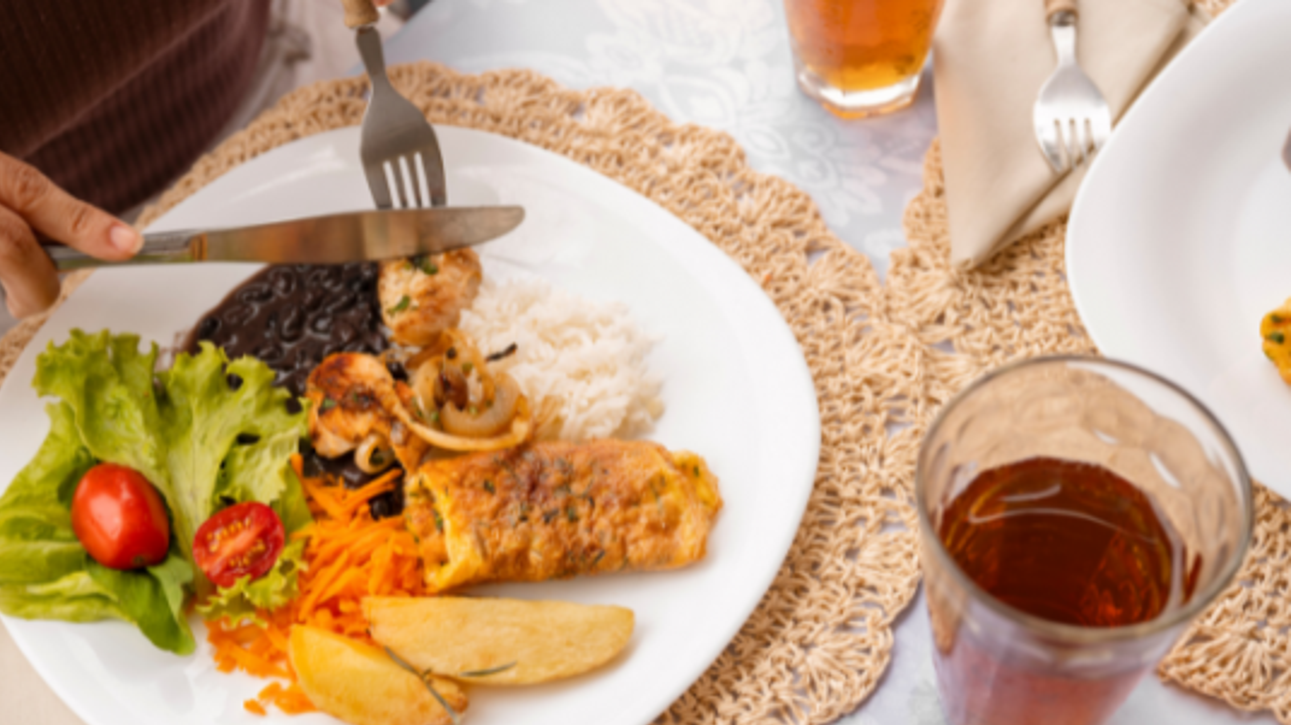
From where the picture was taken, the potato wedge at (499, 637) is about 15.5in away.
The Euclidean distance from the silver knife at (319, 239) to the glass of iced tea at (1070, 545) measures 10.3in.
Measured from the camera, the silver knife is 18.5in away.
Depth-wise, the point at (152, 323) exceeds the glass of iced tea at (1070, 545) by 5.8in.
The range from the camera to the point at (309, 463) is 17.8in.
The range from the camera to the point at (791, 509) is 16.0in.
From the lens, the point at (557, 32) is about 21.1in away.
